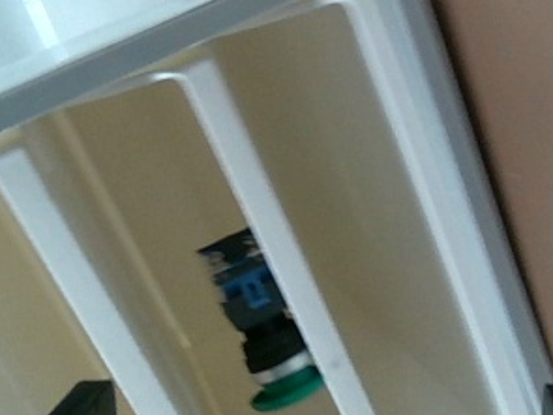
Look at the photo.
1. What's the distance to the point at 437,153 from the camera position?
28.1 cm
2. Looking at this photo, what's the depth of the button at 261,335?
32.4 cm
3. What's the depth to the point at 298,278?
27.7 cm
